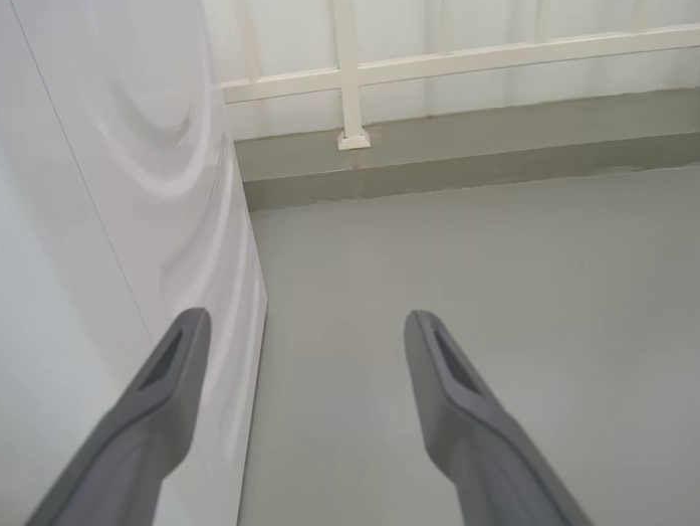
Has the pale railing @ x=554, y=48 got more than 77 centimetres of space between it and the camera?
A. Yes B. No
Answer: A
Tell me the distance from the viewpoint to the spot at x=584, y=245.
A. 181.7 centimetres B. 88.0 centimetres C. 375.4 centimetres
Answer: B
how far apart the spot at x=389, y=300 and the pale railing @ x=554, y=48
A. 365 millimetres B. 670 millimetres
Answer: B
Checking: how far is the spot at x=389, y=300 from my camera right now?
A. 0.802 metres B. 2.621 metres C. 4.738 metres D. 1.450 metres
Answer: A
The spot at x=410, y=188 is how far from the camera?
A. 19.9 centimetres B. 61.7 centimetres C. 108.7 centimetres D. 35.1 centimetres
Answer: C
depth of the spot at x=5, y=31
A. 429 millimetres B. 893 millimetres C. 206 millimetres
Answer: C
